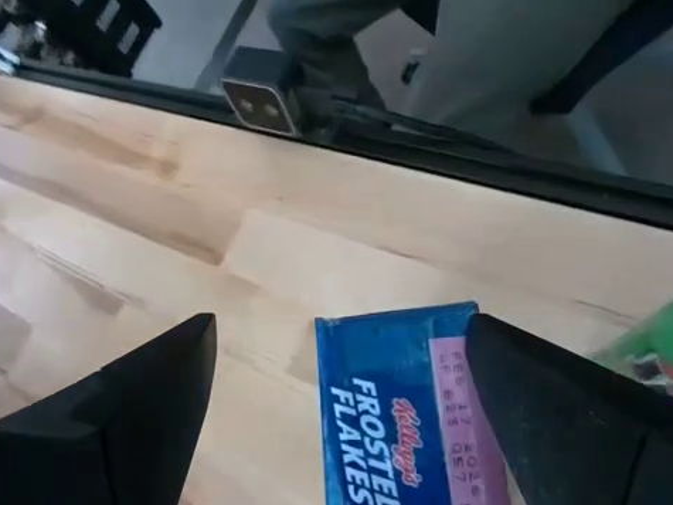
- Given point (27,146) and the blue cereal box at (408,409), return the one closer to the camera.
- the blue cereal box at (408,409)
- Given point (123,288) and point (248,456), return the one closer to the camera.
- point (248,456)
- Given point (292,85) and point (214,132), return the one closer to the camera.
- point (292,85)
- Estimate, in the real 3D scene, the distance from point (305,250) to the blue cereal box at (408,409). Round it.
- 0.16 m
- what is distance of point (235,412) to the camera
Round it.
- 0.25 m
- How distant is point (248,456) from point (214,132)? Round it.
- 0.22 m
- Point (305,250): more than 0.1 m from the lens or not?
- yes
